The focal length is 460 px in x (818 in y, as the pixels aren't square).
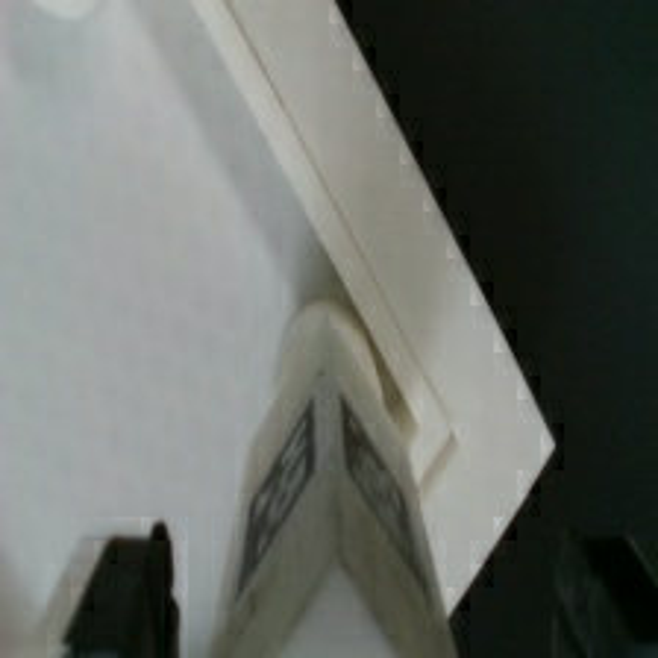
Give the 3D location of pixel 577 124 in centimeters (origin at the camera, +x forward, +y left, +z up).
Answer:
(15.1, -7.9, 3.6)

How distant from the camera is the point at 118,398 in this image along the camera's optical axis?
0.153 metres

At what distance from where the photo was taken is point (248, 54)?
4.77 inches

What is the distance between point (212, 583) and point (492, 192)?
119mm

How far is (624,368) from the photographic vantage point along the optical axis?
0.521ft

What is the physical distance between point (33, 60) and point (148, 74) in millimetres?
35

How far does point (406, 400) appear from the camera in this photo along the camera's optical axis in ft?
0.427

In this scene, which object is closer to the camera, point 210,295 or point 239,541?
point 239,541

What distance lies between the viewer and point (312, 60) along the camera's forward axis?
122 millimetres

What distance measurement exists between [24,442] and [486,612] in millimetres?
161

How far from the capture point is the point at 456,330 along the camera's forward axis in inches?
5.08

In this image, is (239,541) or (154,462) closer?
(239,541)

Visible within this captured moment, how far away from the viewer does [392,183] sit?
125 millimetres

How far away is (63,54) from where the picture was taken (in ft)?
0.471

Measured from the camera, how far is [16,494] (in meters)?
0.155

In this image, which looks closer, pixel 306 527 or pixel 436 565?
pixel 306 527

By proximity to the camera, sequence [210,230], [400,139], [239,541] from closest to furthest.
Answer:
[239,541] < [400,139] < [210,230]

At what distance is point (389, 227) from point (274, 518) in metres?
0.060

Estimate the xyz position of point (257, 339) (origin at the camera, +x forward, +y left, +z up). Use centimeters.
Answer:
(15.3, 2.5, -0.3)

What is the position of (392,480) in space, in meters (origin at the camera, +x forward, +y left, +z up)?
(0.098, -0.012, -0.019)

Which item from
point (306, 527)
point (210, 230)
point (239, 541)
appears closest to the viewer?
point (306, 527)

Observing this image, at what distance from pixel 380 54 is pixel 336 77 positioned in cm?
3.1

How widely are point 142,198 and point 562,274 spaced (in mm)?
138
